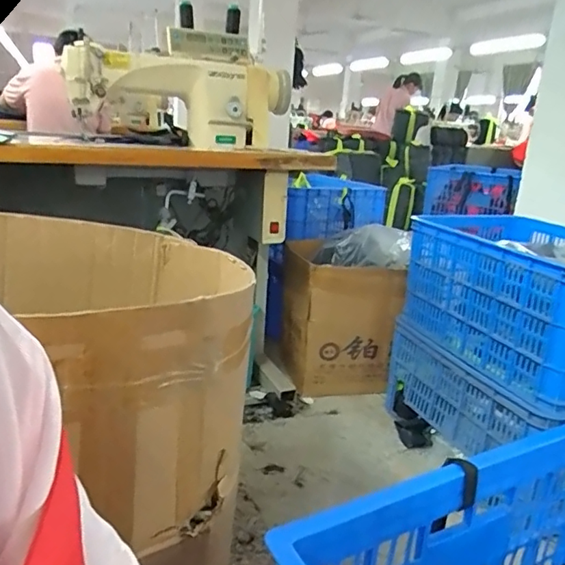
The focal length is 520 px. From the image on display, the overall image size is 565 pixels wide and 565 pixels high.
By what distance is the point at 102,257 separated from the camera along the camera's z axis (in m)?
1.002

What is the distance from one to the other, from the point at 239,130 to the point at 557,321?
0.884m

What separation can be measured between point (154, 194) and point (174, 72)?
33.3 centimetres

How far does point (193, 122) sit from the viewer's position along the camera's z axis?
4.447 feet

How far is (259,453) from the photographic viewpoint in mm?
1352

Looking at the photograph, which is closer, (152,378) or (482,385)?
(152,378)

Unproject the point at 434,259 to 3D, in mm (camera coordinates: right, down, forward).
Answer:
(395, -60, 1359)

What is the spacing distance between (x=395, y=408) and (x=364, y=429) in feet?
0.393

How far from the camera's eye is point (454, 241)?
125.5 centimetres

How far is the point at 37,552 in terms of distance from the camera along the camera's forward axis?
213 millimetres

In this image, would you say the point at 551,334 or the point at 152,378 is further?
the point at 551,334

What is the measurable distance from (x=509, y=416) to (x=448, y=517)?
51.2 cm

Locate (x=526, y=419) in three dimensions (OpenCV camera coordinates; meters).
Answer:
(0.510, 0.287, 1.090)

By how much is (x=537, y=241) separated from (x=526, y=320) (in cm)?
46.3

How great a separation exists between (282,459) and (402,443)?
1.128 feet

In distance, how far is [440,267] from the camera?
1332 mm

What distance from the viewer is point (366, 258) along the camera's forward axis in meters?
1.645

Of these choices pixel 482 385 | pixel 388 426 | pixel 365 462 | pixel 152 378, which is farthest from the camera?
pixel 388 426

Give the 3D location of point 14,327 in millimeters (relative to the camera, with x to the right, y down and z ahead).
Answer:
(-131, 22, 254)

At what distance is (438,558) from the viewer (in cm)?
69.2

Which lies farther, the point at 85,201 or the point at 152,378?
the point at 85,201

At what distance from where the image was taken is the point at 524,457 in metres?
0.715

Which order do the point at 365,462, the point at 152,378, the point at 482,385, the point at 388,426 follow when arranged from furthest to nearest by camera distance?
the point at 388,426
the point at 365,462
the point at 482,385
the point at 152,378
